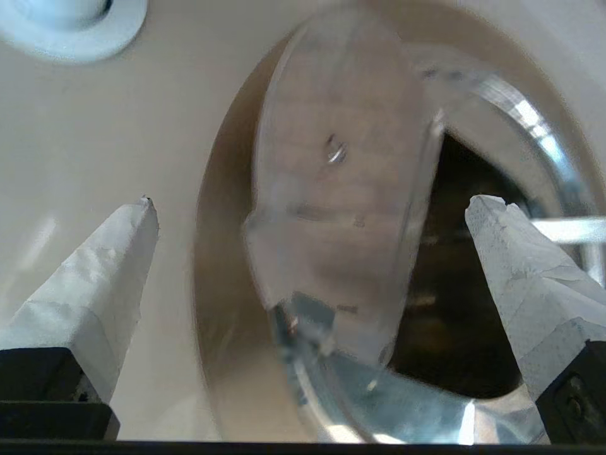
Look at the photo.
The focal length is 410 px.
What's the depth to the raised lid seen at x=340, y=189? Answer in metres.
I'd estimate 0.164 metres.

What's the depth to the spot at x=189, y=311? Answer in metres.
I'd estimate 0.157 metres.

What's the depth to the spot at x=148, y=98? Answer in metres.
I'd estimate 0.161 metres.

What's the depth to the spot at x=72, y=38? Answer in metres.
I'd estimate 0.147 metres.

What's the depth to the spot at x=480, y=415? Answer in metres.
I'd estimate 0.220 metres.

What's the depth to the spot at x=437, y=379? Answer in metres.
I'd estimate 0.210 metres.

